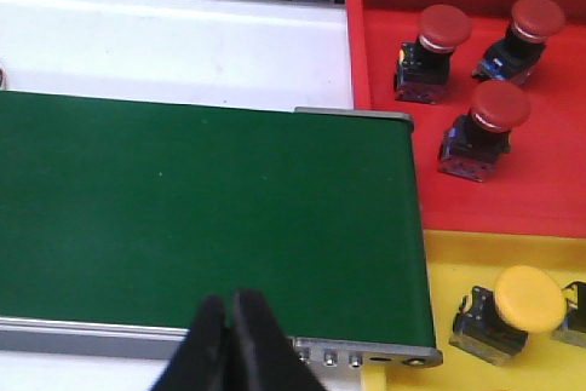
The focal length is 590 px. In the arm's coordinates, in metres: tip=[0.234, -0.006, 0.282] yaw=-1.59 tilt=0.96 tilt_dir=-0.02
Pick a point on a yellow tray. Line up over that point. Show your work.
Yellow tray: at (570, 381)
Where the gripper would land: below the picture
Offset right in the picture ~ 0.205 m
Offset up in the picture ~ 0.059 m
Picture right, in the arm's axes = (cos(yaw), sin(yaw)) = (cos(-1.59), sin(-1.59)) = (-0.019, -1.000)
Picture up, in the arm's axes = (-sin(yaw), cos(yaw)) = (1.000, -0.019)
Move = offset right * picture right + offset up * picture up = 0.205 * (-0.019, -1.000) + 0.059 * (1.000, -0.019) = (0.055, -0.206) m
Goal = tip + move = (0.234, -0.006) + (0.055, -0.206) = (0.289, -0.212) m
Distance to move = sqrt(0.055**2 + (-0.206)**2) = 0.213 m
Lined up already (within 0.02 m)? 0.213 >= 0.02, so no
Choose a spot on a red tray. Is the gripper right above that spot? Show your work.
Red tray: at (553, 188)
Where the gripper would land: below the picture
Offset right in the picture ~ 0.238 m
Offset up in the picture ~ 0.198 m
Picture right, in the arm's axes = (cos(yaw), sin(yaw)) = (cos(-1.59), sin(-1.59)) = (-0.019, -1.000)
Picture up, in the arm's axes = (-sin(yaw), cos(yaw)) = (1.000, -0.019)
Move = offset right * picture right + offset up * picture up = 0.238 * (-0.019, -1.000) + 0.198 * (1.000, -0.019) = (0.193, -0.242) m
Goal = tip + move = (0.234, -0.006) + (0.193, -0.242) = (0.427, -0.248) m
Distance to move = sqrt(0.193**2 + (-0.242)**2) = 0.310 m
Lined up (within 0.02 m)? 0.310 >= 0.02, so no
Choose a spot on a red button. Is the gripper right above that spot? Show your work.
Red button: at (500, 103)
Where the gripper would land: below the picture
Offset right in the picture ~ 0.177 m
Offset up in the picture ~ 0.214 m
Picture right, in the arm's axes = (cos(yaw), sin(yaw)) = (cos(-1.59), sin(-1.59)) = (-0.019, -1.000)
Picture up, in the arm's axes = (-sin(yaw), cos(yaw)) = (1.000, -0.019)
Move = offset right * picture right + offset up * picture up = 0.177 * (-0.019, -1.000) + 0.214 * (1.000, -0.019) = (0.211, -0.181) m
Goal = tip + move = (0.234, -0.006) + (0.211, -0.181) = (0.445, -0.187) m
Distance to move = sqrt(0.211**2 + (-0.181)**2) = 0.278 m
Lined up (within 0.02 m)? 0.278 >= 0.02, so no
